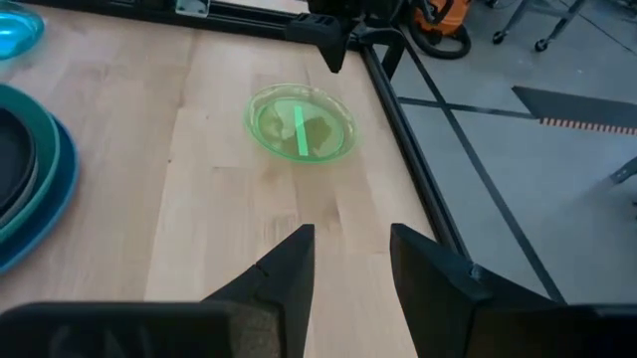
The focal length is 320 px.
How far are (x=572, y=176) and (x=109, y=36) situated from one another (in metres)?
2.526

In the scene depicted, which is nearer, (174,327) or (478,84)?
(174,327)

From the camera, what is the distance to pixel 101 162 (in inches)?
13.17

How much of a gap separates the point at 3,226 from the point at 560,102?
3.456 meters

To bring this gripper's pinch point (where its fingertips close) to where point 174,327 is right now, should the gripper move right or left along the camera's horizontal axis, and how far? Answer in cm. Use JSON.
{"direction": "left", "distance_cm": 2.6}

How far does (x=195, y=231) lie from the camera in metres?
0.310

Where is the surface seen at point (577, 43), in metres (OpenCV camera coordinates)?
(3.136, -1.689, 3.871)

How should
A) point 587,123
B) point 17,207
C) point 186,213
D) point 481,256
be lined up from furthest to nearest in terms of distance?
point 587,123 → point 481,256 → point 186,213 → point 17,207

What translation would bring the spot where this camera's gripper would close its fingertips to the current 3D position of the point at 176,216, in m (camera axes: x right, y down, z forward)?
(-0.152, 0.015, 0.206)

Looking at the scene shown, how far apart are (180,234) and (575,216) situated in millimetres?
2206

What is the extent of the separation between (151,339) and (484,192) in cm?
198.0

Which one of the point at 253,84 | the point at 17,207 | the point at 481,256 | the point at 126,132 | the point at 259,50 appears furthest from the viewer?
the point at 481,256

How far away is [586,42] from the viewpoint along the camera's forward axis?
3.966 metres

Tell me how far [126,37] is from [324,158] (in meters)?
0.360

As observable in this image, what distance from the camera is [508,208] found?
1.741 m

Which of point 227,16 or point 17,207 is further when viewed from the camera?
point 227,16

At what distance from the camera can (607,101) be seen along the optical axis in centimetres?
294.4

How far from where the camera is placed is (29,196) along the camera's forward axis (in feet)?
0.847

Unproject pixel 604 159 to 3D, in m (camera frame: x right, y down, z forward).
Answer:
(2.043, -0.161, 2.283)

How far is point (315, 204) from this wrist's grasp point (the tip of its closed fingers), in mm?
256

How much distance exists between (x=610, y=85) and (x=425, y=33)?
2052mm

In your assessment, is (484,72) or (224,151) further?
(484,72)

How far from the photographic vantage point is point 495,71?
2.859 meters

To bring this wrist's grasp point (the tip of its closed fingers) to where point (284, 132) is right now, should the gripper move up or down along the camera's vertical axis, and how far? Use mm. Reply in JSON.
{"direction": "up", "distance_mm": 84}

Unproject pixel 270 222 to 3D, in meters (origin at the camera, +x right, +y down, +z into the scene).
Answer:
(-0.052, 0.042, 0.336)

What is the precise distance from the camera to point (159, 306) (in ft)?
0.114

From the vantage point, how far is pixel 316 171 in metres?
0.397
